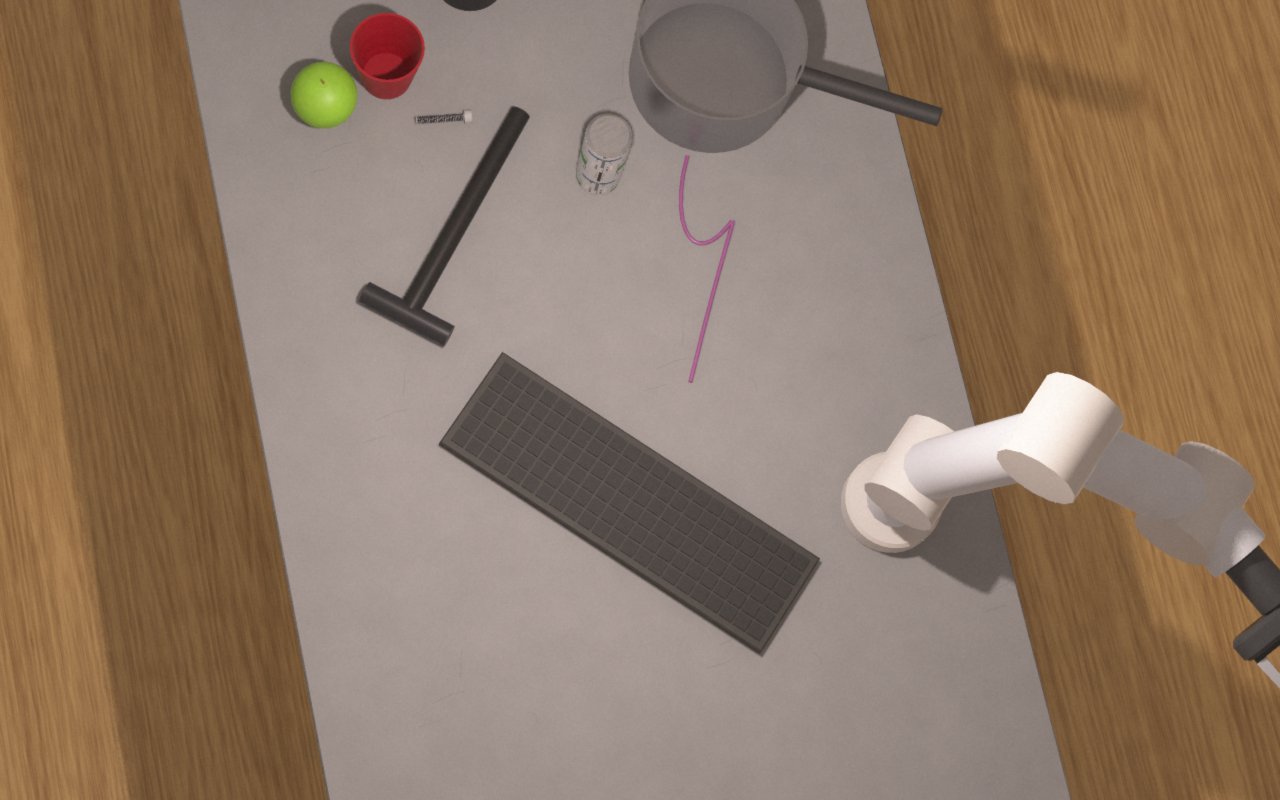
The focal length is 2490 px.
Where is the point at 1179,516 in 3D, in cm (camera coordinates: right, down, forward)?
(53.8, 11.6, 248.2)

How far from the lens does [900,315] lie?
115.55 inches

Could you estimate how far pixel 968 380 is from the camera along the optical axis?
3.687m

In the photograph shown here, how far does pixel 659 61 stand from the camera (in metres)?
2.979

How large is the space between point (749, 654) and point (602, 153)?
0.589 m

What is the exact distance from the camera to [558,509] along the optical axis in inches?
110.66

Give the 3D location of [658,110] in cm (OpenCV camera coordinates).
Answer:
(2.2, -33.7, 290.0)

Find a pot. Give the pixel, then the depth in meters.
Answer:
(733,72), 2.986 meters

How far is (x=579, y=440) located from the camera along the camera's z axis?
9.299ft

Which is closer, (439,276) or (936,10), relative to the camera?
(439,276)

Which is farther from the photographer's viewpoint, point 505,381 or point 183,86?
point 183,86

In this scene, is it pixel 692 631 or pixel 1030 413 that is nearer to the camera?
pixel 1030 413

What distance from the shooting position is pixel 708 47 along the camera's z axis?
2991mm

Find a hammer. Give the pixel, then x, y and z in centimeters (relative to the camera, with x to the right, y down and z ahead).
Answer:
(447, 241), at (-22.2, -18.3, 286.9)

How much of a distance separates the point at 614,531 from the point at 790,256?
0.400 metres

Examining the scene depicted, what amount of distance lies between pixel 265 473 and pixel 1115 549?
4.064 feet

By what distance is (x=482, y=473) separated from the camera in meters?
2.829

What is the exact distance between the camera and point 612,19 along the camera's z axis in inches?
117.73

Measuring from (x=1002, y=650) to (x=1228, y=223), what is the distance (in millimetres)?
1206
